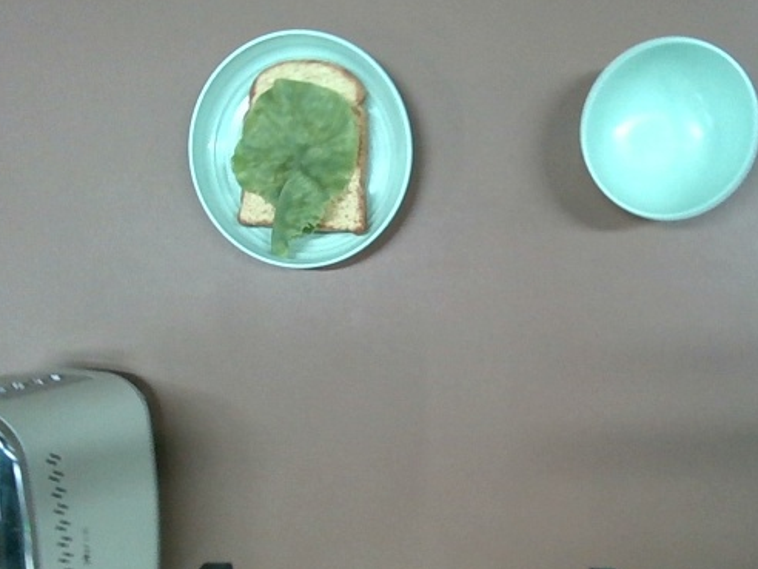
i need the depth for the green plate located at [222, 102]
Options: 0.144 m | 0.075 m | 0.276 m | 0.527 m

0.527 m

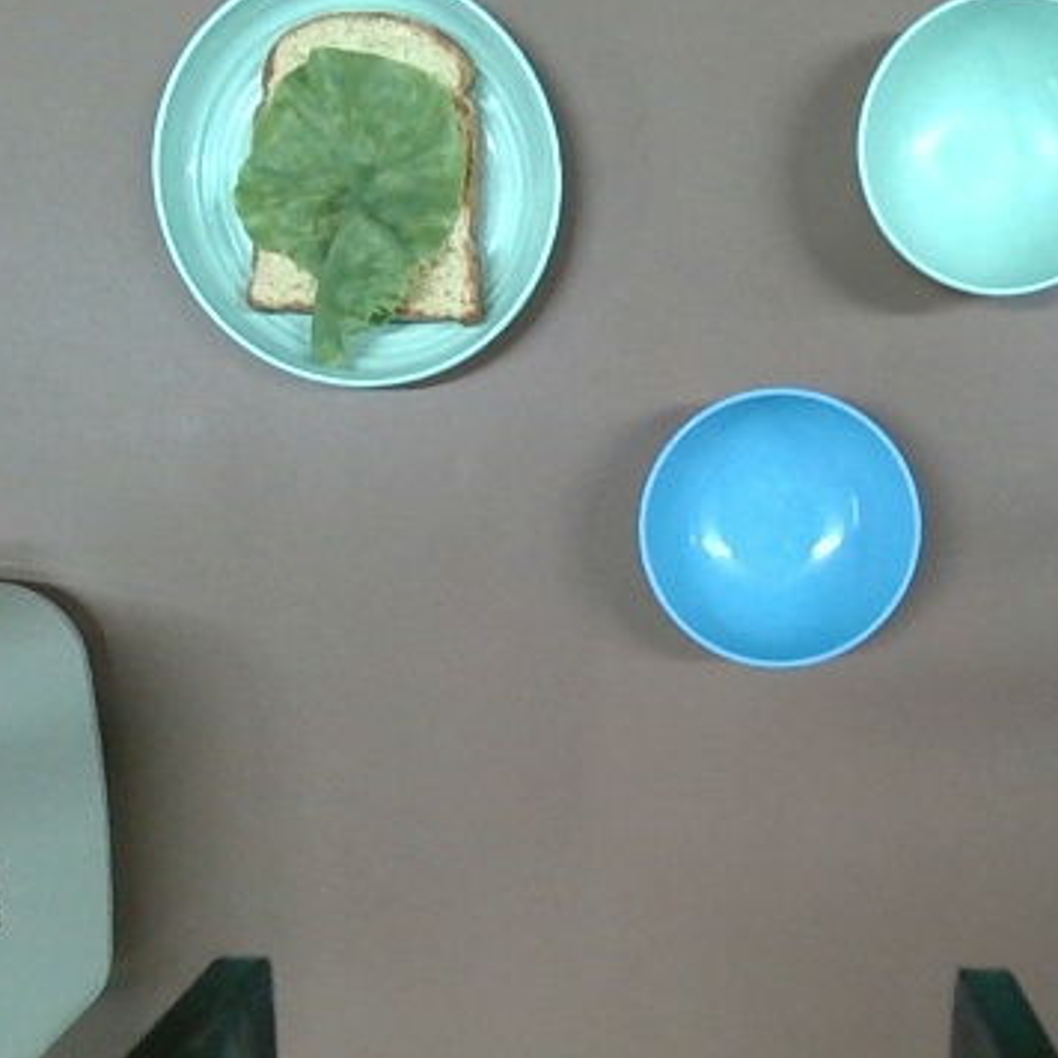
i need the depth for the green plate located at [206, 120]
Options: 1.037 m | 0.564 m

0.564 m

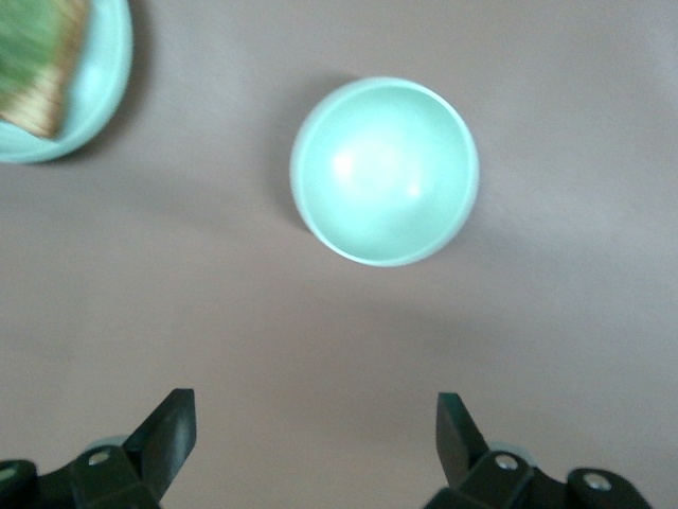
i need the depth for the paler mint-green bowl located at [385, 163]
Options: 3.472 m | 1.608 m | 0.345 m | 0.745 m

0.345 m

